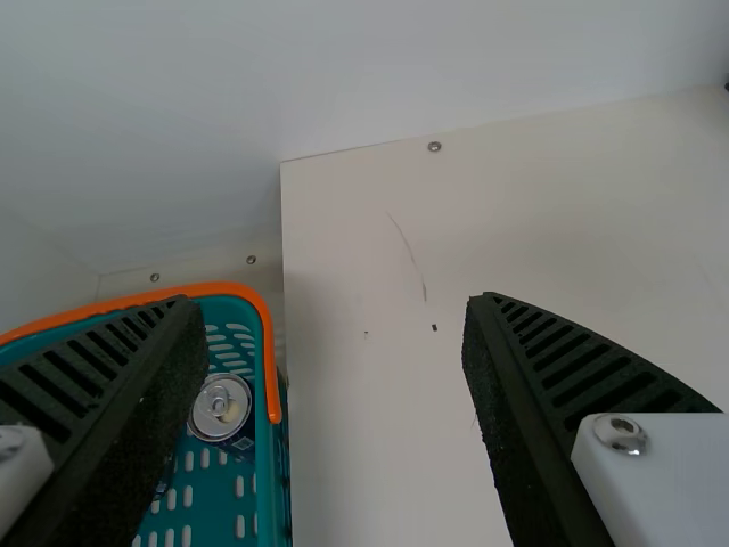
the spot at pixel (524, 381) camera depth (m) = 0.09
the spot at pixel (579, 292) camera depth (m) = 0.37
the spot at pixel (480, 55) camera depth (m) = 0.41
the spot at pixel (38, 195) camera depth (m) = 0.49
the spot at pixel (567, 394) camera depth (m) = 0.08
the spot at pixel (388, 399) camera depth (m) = 0.35
